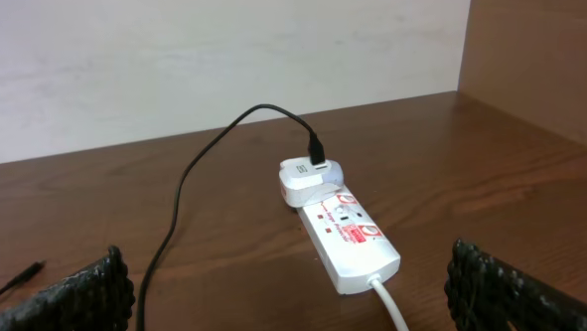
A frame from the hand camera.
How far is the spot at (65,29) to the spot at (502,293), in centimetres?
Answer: Around 60.9 centimetres, point to point.
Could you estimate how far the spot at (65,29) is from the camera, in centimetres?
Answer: The camera is 47.3 centimetres from the spot at (65,29).
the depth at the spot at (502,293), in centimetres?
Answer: Around 7.3 centimetres.
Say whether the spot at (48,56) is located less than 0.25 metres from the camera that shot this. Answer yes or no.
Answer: no
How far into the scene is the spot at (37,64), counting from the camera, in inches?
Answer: 19.0 inches or so.
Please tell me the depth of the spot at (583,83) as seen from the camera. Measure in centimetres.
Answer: Close to 48.4 centimetres.
